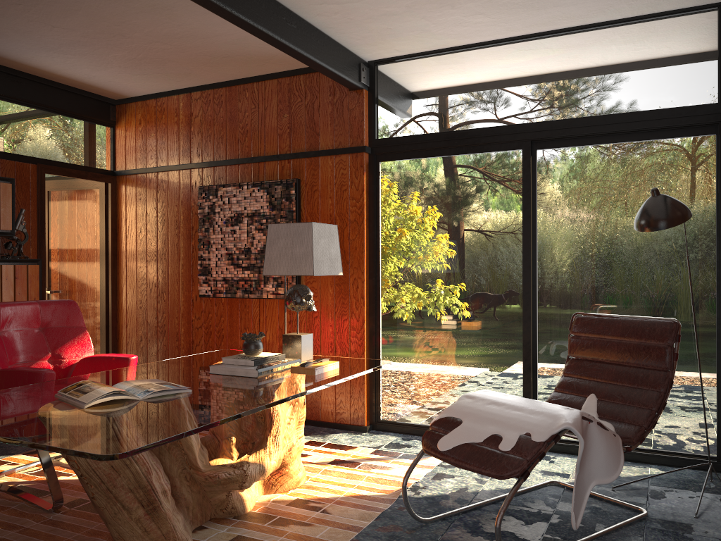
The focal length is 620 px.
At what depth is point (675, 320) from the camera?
2.99 meters

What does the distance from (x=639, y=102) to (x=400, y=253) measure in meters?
1.72

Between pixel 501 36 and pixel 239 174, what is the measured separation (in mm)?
2135

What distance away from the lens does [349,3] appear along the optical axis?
3420mm

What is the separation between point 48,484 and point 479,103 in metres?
3.23

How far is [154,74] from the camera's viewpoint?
4640 mm

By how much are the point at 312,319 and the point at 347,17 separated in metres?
2.03

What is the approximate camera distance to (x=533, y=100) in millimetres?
3878

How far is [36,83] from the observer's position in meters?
4.68

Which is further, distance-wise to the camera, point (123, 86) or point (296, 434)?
point (123, 86)

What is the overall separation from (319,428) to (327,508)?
1483 mm

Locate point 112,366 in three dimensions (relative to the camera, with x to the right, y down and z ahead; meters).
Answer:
(-1.35, 0.52, 3.41)

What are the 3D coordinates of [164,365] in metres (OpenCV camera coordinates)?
(-1.01, 0.49, 3.21)

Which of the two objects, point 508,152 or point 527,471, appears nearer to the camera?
point 527,471

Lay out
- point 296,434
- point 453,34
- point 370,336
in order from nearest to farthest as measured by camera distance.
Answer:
point 296,434, point 453,34, point 370,336

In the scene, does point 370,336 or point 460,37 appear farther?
point 370,336

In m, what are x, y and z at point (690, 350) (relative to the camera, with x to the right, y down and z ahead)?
(1.87, 0.45, 3.54)

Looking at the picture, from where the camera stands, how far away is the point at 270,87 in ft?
15.3

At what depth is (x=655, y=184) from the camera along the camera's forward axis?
362 centimetres

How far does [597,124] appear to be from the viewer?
12.1 feet

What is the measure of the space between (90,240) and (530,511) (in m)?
4.22

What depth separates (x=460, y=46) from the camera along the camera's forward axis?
4064 millimetres

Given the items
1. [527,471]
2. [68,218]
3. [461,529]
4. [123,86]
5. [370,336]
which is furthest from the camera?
[68,218]
